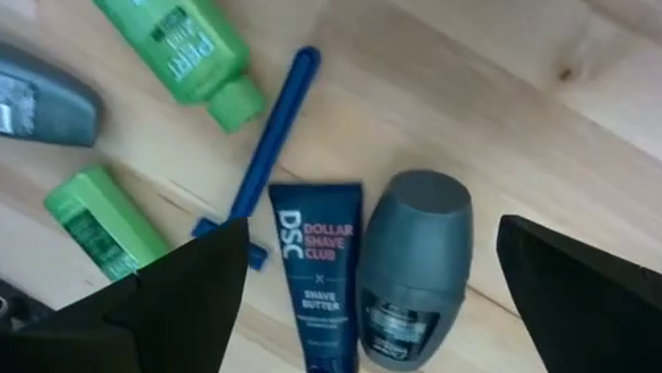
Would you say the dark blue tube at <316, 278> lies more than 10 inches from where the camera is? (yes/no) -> No.
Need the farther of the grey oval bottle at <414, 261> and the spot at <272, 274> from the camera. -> The spot at <272, 274>.
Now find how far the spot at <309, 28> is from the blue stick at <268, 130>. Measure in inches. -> 1.8 inches.
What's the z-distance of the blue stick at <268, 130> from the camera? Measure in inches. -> 7.3 inches.
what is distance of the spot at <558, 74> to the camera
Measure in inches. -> 6.2 inches.
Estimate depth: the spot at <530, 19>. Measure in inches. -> 6.0 inches.
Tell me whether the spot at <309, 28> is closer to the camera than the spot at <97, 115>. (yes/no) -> Yes.
